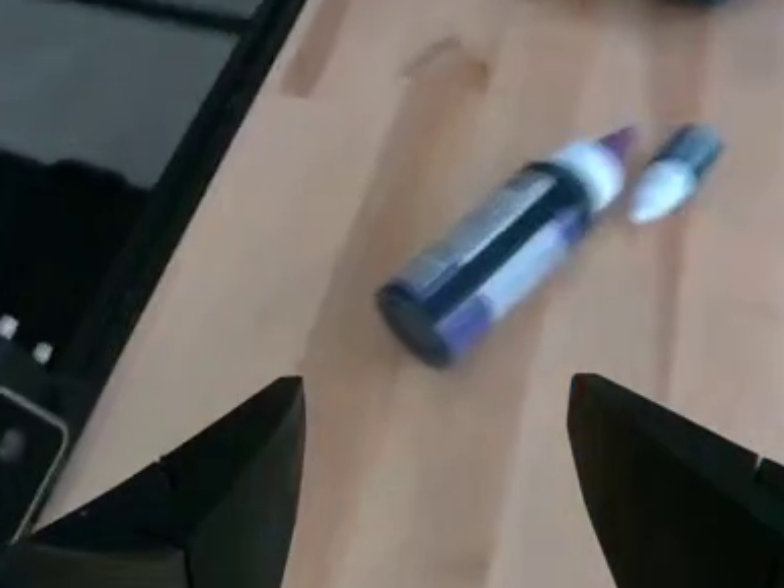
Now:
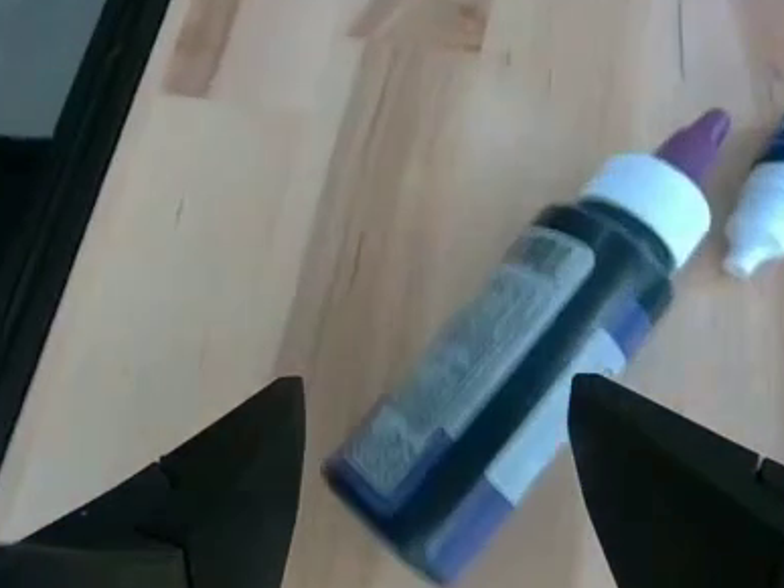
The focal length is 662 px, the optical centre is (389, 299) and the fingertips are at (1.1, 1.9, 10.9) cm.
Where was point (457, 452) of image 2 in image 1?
[466, 272]
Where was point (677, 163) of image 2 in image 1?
[606, 147]
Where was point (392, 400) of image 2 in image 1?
[427, 250]
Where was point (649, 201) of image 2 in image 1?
[588, 162]
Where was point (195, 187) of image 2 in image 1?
[296, 149]
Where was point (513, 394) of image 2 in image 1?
[501, 247]
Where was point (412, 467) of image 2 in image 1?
[439, 277]
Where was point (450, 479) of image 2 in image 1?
[461, 286]
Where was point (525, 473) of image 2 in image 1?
[505, 300]
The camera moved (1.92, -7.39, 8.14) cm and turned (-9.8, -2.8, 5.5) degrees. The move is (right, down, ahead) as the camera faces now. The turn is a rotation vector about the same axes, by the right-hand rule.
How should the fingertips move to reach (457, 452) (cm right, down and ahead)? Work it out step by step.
In image 1: (466, 272)
Lens distortion: small
Without the rotation = (466, 272) rotated by (9.8, 2.8, -5.5) degrees = (493, 147)
Shift in y = 147 - 452 = -305 px
Pixels from centre = 147 - 299 = -152 px
Depth = (focal length * move down - pixels from centre * move ahead) / shift = (662 * (-7.39) - (-152) * 8.14) / (-305) = (-4892.18 - (-1237.28)) / (-305) = -3654.9 / (-305) = 12.0 cm
Right of the camera = (x - centre x) * depth / focal length = (457 - 389) * 12.0 / 662 = 1.2 cm
Down from the camera = (y - centre y) * depth / focal length = (452 - 299) * 12.0 / 662 = 2.8 cm
From the fingertips = (right, down, depth) - fingertips = (1.2, 2.8, 12.0) - (1.1, 1.9, 10.9) = (0.1, 0.9, 1.1) cm
Between the fingers? maybe
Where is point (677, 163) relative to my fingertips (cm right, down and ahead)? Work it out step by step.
In image 1: (606, 147)
Lens distortion: small
Without the rotation = (606, 147) rotated by (9.8, 2.8, -5.5) degrees = (634, -6)
Shift in y = -6 - 163 = -169 px
Pixels from centre = -6 - 299 = -305 px
Depth = (focal length * move down - pixels from centre * move ahead) / shift = (662 * (-7.39) - (-305) * 8.14) / (-169) = (-4892.18 - (-2482.7)) / (-169) = -2409.48 / (-169) = 14.3 cm
Right of the camera = (x - centre x) * depth / focal length = (677 - 389) * 14.3 / 662 = 6.2 cm
Down from the camera = (y - centre y) * depth / focal length = (163 - 299) * 14.3 / 662 = -2.9 cm
From the fingertips = (right, down, depth) - fingertips = (6.2, -2.9, 14.3) - (1.1, 1.9, 10.9) = (5.1, -4.8, 3.4) cm
Between the fingers? no
